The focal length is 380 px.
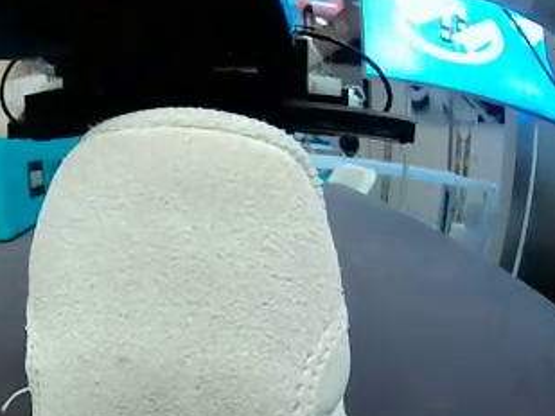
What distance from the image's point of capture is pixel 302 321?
64mm

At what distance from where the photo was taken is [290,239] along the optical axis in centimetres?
6.8

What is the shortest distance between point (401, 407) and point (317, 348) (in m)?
0.142

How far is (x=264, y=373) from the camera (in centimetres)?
5.8

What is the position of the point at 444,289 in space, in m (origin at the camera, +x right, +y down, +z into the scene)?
(0.169, 0.070, 0.348)

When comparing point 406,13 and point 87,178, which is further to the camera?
point 406,13

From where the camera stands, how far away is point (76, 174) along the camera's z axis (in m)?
0.066

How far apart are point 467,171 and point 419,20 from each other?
242.6 cm

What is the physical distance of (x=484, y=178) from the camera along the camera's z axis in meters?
3.235

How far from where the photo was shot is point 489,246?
193.9cm

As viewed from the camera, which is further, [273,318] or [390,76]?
[390,76]

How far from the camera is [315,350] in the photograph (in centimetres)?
6.3

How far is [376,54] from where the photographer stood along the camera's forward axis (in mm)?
1476

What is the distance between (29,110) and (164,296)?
0.093m

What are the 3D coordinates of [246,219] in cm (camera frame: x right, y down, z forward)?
(-0.5, 0.2, 6.6)

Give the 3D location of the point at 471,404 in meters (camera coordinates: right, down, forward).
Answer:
(0.116, 0.098, 0.173)

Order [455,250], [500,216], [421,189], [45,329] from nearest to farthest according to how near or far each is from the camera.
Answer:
[45,329]
[455,250]
[500,216]
[421,189]

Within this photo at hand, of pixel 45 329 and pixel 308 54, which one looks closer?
pixel 45 329

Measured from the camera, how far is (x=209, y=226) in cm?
6.4

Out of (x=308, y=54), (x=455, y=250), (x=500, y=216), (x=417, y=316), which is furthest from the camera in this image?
(x=500, y=216)

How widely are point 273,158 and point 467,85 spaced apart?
1.694 meters

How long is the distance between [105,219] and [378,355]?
0.202m

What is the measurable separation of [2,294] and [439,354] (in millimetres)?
338
